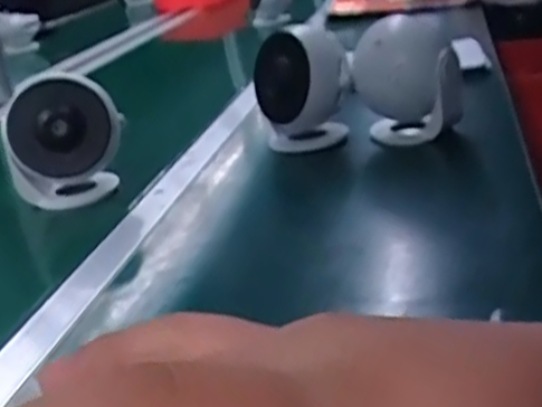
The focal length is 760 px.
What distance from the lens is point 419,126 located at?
813mm

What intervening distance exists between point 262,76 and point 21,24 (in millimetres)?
1138

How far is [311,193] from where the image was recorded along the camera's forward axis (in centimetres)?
82.8

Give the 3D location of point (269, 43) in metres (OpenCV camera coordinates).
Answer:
(-0.001, -0.180, 0.847)

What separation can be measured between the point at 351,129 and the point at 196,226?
246 mm

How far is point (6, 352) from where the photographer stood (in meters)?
0.533

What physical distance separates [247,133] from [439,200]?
9.67 inches

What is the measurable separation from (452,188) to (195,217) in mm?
252

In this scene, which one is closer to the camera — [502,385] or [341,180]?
[502,385]

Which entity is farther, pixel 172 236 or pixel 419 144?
pixel 419 144

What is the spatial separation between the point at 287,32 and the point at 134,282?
0.359 meters

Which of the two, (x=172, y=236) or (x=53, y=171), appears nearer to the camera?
(x=172, y=236)

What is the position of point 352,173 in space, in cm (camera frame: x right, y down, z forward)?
(8.9, -3.2, 82.7)

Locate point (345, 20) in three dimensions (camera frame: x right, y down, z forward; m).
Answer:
(0.190, -0.463, 1.910)

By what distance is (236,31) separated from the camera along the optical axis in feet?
7.650

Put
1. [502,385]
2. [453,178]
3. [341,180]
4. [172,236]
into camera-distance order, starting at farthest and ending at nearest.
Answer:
[341,180], [453,178], [172,236], [502,385]

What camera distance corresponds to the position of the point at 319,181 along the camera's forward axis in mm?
833

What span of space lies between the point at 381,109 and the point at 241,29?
1.578 m

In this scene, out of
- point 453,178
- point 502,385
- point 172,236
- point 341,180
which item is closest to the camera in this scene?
point 502,385

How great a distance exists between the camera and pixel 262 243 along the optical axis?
0.701 metres

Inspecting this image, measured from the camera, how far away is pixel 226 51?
2374 millimetres

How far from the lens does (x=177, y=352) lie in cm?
16.3

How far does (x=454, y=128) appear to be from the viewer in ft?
2.615
